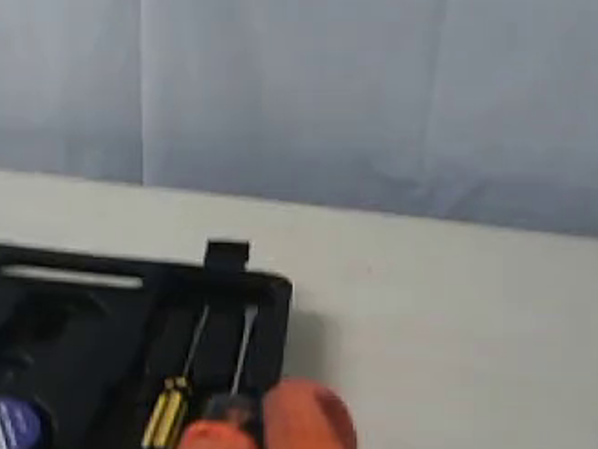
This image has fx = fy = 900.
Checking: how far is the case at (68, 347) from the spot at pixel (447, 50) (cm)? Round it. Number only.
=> 40
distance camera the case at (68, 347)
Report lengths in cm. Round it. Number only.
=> 49
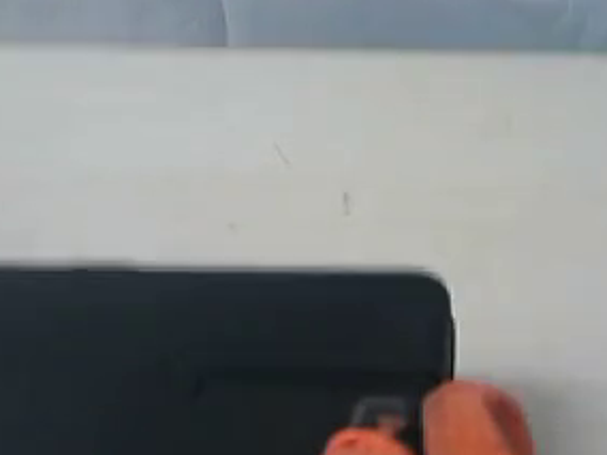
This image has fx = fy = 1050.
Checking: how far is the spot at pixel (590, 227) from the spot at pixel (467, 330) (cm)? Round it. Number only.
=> 10
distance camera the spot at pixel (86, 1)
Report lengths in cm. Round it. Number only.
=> 81
